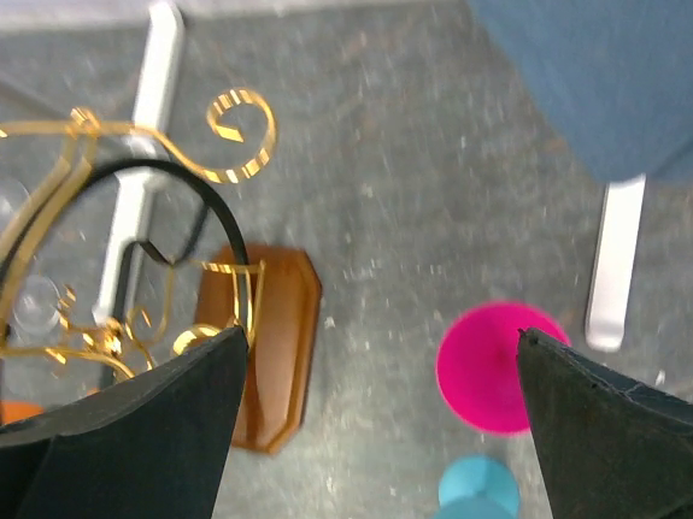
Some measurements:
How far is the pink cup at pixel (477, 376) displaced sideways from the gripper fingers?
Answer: 2.3 in to the right.
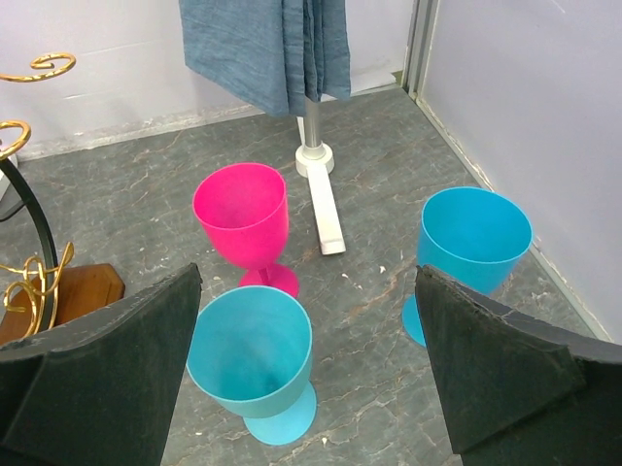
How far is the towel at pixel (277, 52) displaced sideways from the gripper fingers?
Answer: 1.1 in to the left.
